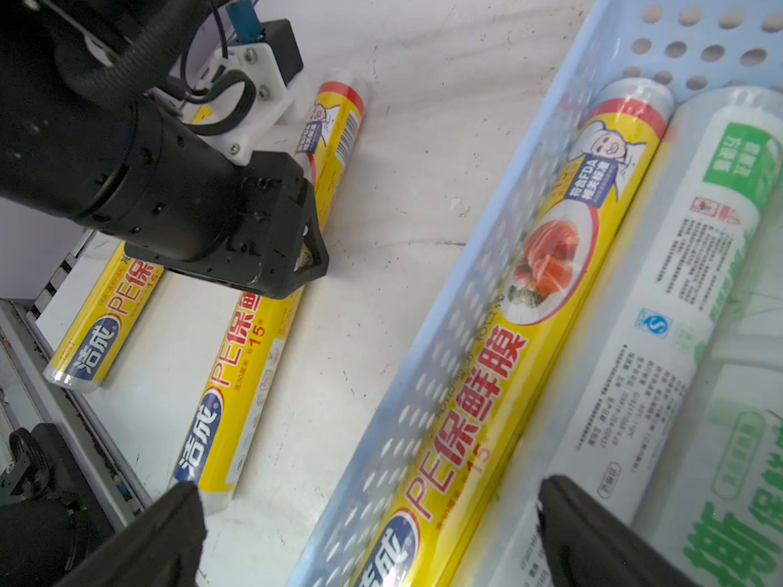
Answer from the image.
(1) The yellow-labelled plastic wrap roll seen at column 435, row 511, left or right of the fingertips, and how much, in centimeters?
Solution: For the yellow-labelled plastic wrap roll seen at column 435, row 511: 3.0 centimeters right.
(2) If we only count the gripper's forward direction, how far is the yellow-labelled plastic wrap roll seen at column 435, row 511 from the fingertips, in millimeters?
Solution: 40 millimeters in the pointing direction.
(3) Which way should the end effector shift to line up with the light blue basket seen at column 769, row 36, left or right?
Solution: That's right.
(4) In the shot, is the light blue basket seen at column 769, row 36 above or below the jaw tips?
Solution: The light blue basket seen at column 769, row 36 appears above the jaw tips in the shot.
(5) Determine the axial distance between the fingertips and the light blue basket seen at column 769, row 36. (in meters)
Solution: Still 0.124 meters.
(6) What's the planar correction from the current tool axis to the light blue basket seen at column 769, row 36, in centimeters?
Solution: The sideways and vertical offset from the gripper's axis to the light blue basket seen at column 769, row 36 is 17.4 centimeters right and 11.4 centimeters up.
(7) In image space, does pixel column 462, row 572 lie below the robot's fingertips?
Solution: Yes.
